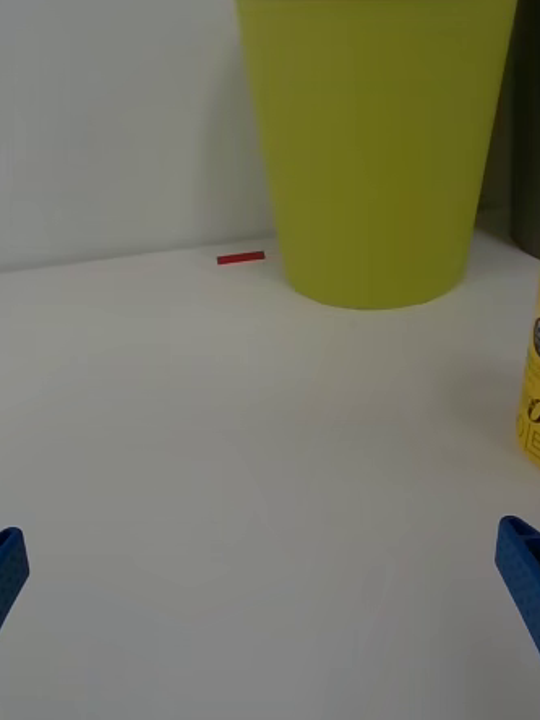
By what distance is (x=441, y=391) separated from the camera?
413 millimetres

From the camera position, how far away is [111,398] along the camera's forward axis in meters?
0.443

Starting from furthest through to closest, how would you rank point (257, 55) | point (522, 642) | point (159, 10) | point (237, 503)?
point (159, 10) > point (257, 55) > point (237, 503) > point (522, 642)

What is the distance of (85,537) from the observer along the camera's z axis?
0.337 m

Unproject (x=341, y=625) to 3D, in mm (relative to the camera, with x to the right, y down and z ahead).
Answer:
(31, 115, 276)

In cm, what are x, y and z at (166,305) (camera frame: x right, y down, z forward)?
(-8.9, -4.6, 54.6)

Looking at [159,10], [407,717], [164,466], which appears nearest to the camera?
[407,717]

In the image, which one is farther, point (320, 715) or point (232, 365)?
point (232, 365)

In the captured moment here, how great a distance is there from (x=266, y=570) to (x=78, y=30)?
0.468 meters

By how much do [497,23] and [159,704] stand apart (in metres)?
0.424

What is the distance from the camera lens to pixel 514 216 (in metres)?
0.576

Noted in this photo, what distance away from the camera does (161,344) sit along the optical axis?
49.6 cm

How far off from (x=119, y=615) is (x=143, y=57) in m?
0.459

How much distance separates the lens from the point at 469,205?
48.7cm

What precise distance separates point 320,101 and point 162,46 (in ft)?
0.679

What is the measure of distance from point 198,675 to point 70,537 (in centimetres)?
11.5

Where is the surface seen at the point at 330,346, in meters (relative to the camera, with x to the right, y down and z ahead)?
(0.044, -0.010, 0.469)

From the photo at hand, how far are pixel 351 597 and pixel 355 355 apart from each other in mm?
203

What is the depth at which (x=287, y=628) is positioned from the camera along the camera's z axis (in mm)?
277

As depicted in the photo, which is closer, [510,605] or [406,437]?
[510,605]

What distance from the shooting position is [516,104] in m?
0.527

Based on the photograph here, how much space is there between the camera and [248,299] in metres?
0.542

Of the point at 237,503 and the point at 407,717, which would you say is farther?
the point at 237,503
